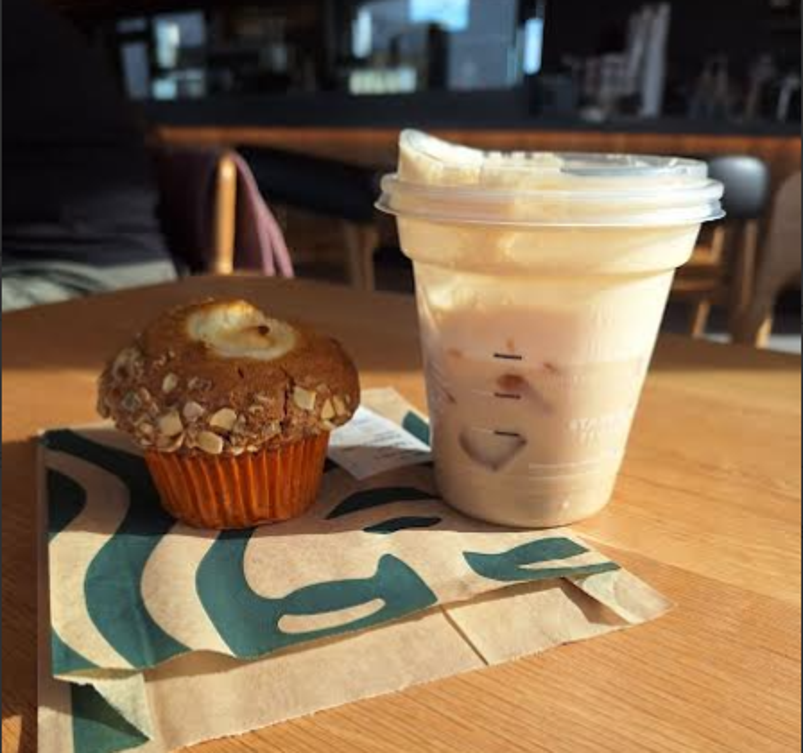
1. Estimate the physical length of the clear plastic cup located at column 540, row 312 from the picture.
Approximately 10.9 centimeters
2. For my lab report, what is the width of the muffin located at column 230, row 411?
Approximately 6.9 centimeters
